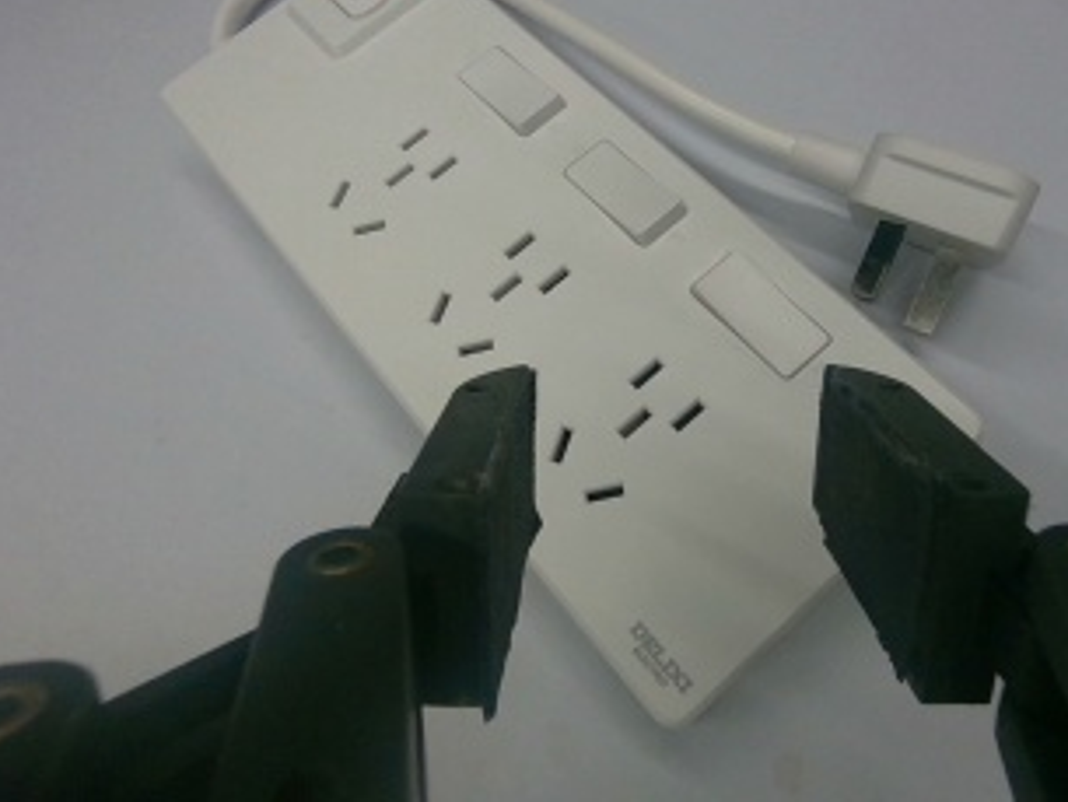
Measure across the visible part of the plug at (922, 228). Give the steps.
Actual span ~ 3.4 cm
Opposite edges: (851, 193), (989, 262)
Apparent span = sqrt((989 - 851)**2 + (262 - 193)**2) = 154 px
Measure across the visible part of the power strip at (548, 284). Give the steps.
Actual span ~ 8.4 cm
Opposite edges: (414, 419), (674, 159)
Apparent span = sqrt((674 - 414)**2 + (419 - 159)**2) = 368 px
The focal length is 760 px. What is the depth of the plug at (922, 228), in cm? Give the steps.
Depth = focal length * actual span / apparent span = 760 * 3.4 / 154 = 16.8 cm
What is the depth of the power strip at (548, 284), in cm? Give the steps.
Depth = focal length * actual span / apparent span = 760 * 8.4 / 368 = 17.3 cm
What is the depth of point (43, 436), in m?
0.20
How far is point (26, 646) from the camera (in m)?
0.18
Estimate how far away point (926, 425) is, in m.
0.08
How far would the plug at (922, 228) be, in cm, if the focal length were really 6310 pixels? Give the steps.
Depth = focal length * actual span / apparent span = 6310 * 3.4 / 154 = 139.3 cm
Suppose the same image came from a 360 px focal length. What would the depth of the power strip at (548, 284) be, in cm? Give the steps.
Depth = focal length * actual span / apparent span = 360 * 8.4 / 368 = 8.2 cm
